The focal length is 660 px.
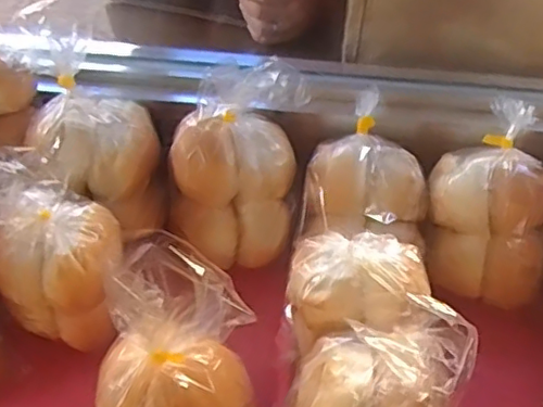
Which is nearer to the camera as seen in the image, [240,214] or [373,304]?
[373,304]

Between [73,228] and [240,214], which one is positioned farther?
[240,214]

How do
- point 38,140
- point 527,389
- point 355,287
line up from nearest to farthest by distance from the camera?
point 355,287
point 38,140
point 527,389

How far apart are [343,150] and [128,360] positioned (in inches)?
9.75

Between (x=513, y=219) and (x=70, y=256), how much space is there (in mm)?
355

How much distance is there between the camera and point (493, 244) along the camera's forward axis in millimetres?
557

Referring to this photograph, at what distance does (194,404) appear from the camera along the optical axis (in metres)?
0.413

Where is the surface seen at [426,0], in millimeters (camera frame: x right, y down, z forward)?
(143, -187, 604)

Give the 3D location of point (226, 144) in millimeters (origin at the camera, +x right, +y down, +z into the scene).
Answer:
(-37, -48, 540)

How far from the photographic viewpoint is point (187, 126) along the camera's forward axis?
547 millimetres

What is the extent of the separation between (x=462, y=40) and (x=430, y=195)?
0.171m

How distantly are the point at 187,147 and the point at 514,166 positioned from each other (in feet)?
0.900

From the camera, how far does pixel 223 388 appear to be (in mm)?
423

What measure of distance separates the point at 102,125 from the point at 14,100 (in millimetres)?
85

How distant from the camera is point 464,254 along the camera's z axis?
0.570 metres

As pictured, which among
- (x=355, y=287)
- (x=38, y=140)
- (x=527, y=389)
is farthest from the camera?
(x=527, y=389)

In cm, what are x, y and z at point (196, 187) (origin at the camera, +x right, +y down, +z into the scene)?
(-6.2, -1.3, 54.5)

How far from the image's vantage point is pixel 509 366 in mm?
627

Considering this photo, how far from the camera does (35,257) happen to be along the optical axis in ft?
1.622

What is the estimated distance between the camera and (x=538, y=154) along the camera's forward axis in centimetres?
59.2

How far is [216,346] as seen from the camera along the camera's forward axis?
1.417 ft

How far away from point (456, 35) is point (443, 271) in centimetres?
23.1
